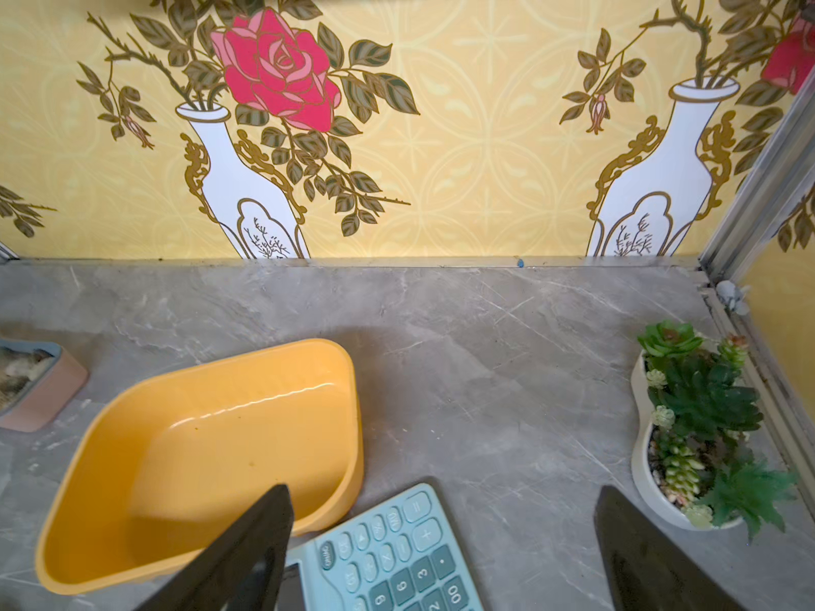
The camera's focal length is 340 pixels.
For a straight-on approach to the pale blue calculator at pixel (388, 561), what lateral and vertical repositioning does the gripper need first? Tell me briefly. You'd go 0.036 m to the left and 0.206 m down.
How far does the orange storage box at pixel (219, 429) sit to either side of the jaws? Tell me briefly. Roughly 0.231 m to the left.
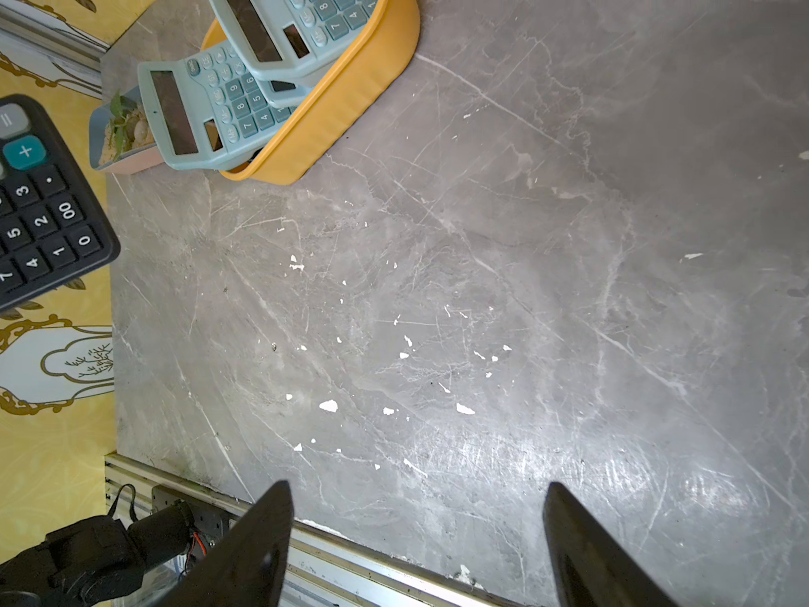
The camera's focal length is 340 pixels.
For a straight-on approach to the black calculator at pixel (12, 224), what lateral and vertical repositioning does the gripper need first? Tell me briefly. You'd go 0.271 m to the left and 0.030 m up.
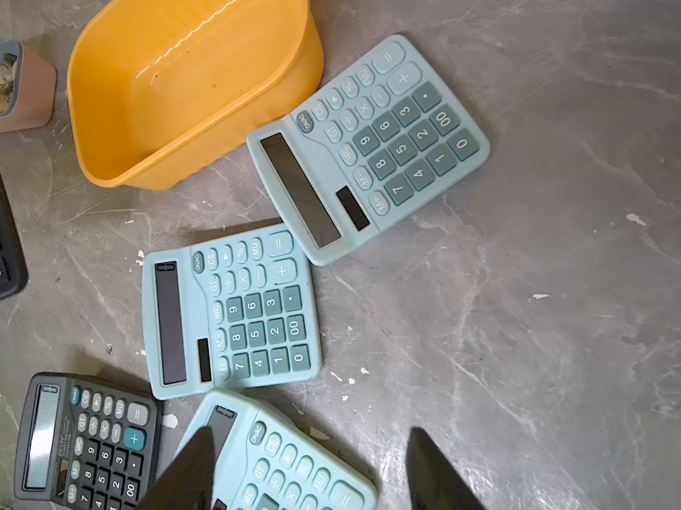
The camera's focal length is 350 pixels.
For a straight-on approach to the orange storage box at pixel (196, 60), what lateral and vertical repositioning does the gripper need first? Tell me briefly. You'd go 0.112 m to the left and 0.088 m up.
